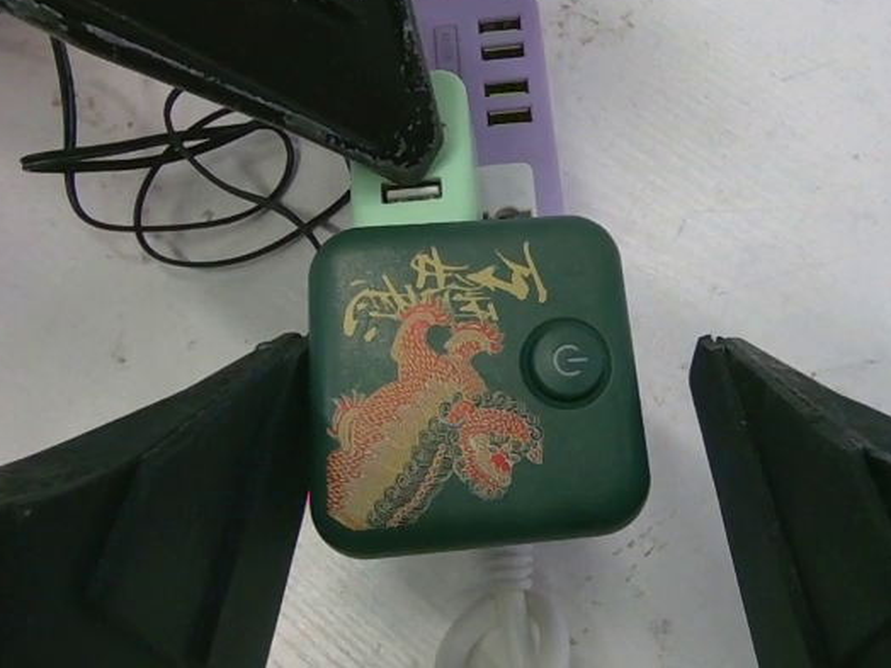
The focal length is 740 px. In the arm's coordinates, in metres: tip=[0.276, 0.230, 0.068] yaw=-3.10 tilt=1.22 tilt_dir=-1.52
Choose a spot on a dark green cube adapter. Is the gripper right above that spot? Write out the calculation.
Dark green cube adapter: at (473, 357)
Where the gripper would land: (510, 349)
Error right in the image ≈ -0.005 m
Error up in the image ≈ -0.007 m
Image right, in the arm's axes = (cos(yaw), sin(yaw)) = (cos(-3.10), sin(-3.10)) = (-0.999, -0.042)
Image up, in the arm's axes = (-sin(yaw), cos(yaw)) = (0.042, -0.999)
Move = error right × image right + error up × image up = -0.005 × (-0.999, -0.042) + (-0.007) × (0.042, -0.999) = (0.005, 0.007) m
Target = tip + move = (0.276, 0.230) + (0.005, 0.007) = (0.281, 0.237) m
Length of the move = √(0.005² + 0.007²) = 0.009 m
Lined up (within 0.02 m)? 0.009 < 0.02, so yes
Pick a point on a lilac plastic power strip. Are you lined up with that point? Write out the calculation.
Lilac plastic power strip: at (478, 21)
Where the gripper would land: (510, 349)
Error right in the image ≈ -0.012 m
Error up in the image ≈ 0.108 m
Image right, in the arm's axes = (cos(yaw), sin(yaw)) = (cos(-3.10), sin(-3.10)) = (-0.999, -0.042)
Image up, in the arm's axes = (-sin(yaw), cos(yaw)) = (0.042, -0.999)
Move = error right × image right + error up × image up = -0.012 × (-0.999, -0.042) + 0.108 × (0.042, -0.999) = (0.017, -0.107) m
Target = tip + move = (0.276, 0.230) + (0.017, -0.107) = (0.293, 0.123) m
Length of the move = √(0.017² + (-0.107)²) = 0.108 m
Lined up (within 0.02 m)? 0.108 ≥ 0.02, so no
